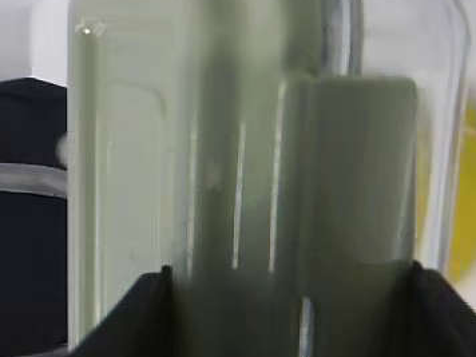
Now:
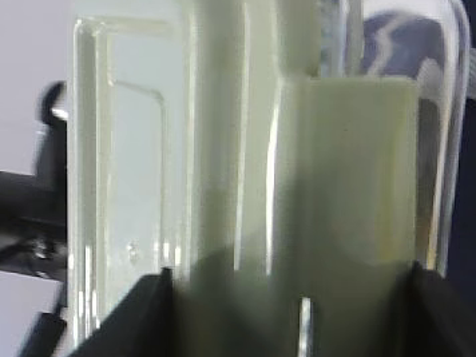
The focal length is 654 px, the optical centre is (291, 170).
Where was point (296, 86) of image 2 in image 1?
moved
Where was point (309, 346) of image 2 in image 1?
moved
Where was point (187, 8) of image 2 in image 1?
moved
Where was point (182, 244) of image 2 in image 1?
moved
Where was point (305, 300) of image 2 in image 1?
moved
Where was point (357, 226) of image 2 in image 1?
moved
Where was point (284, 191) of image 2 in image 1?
moved
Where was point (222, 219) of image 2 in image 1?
moved
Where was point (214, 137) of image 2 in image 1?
moved
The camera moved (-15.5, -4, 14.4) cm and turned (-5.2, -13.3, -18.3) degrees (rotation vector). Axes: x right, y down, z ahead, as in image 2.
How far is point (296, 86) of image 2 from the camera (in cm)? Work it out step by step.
In image 1: it moved, so can't triangulate
Depth: about 9.2 cm
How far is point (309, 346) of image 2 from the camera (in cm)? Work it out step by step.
In image 1: it moved, so can't triangulate
Depth: about 9.7 cm
